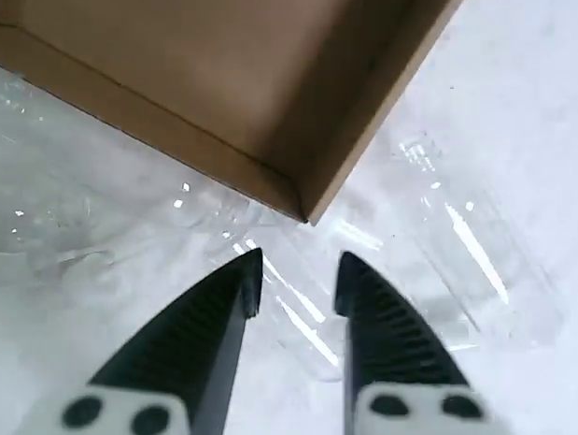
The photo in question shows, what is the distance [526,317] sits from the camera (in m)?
0.225

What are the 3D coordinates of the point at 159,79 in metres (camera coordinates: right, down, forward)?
(-0.057, -0.060, 0.187)

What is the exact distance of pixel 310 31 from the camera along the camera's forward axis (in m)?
0.182

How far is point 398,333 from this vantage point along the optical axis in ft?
0.323

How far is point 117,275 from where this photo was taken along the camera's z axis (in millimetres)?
222

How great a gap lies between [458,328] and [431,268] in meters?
0.040

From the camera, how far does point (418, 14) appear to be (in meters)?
0.159

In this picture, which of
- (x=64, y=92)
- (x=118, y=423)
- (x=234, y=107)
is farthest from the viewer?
(x=234, y=107)

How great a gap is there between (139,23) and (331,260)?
14.0cm

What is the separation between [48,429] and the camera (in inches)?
2.74

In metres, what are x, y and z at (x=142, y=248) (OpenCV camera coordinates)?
(-0.075, 0.016, 0.218)

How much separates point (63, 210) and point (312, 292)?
0.437 feet

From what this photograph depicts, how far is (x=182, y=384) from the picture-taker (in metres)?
0.084

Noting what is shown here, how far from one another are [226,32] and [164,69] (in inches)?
1.24

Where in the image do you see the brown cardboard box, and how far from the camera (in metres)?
(221, 50), 0.185 metres

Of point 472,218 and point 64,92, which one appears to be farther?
point 472,218

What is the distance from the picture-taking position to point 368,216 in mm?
209

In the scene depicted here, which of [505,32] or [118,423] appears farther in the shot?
[505,32]
